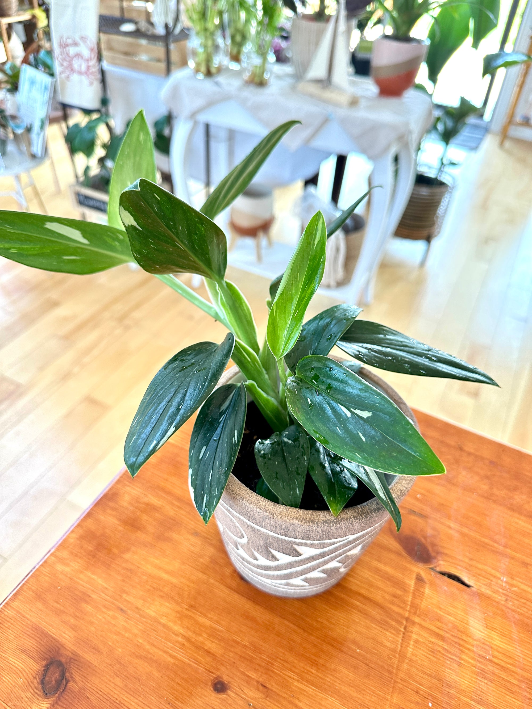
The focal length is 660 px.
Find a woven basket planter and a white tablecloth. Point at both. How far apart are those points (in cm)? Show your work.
Woven basket planter: pixel (425, 208), depth: about 243.2 cm
White tablecloth: pixel (308, 110), depth: about 180.5 cm
Difference in the image plane: about 49.3 cm
Depth difference = 243.2 - 180.5 = 62.7 cm
Total distance = sqrt(difference in the image plane^2 + depth difference^2) = sqrt(49.3^2 + 62.7^2) = 79.8 cm
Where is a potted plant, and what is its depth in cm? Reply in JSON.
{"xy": [433, 180], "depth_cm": 247.1}
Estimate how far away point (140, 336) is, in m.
2.151
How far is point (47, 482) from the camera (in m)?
1.684
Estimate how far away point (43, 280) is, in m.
2.375
